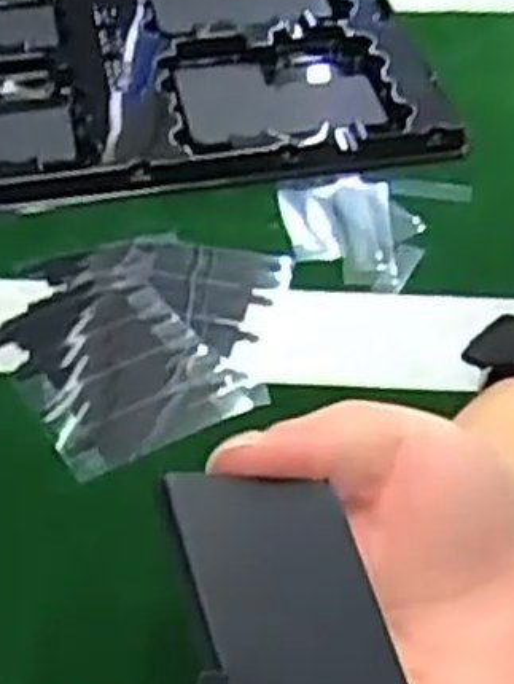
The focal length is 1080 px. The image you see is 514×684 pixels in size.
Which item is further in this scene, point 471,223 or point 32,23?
point 32,23

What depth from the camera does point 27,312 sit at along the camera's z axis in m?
0.417

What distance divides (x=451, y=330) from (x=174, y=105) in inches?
7.08

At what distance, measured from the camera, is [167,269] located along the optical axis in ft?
1.423

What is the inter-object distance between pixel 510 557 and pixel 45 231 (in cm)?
26.4

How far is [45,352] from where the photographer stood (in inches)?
15.68

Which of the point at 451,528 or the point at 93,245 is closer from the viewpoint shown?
the point at 451,528

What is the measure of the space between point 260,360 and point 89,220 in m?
0.109

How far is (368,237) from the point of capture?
44.8cm

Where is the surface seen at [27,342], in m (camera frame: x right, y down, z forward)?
(-0.085, 0.001, 0.404)

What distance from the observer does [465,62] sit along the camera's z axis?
1.817ft

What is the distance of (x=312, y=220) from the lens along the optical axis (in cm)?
45.8

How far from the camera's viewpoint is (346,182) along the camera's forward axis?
0.481 metres

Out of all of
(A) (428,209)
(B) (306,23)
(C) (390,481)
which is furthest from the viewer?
(B) (306,23)

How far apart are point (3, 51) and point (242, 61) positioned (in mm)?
116

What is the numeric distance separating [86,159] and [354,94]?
0.127 metres

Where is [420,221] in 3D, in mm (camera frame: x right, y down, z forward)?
(68, -49, 455)

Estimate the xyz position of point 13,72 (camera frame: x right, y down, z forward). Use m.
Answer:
(-0.117, -0.128, 0.536)

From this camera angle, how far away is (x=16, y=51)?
21.42 inches

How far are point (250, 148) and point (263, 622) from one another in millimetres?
323

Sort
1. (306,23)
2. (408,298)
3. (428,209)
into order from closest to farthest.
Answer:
(408,298) → (428,209) → (306,23)

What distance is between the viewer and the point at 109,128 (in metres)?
0.491
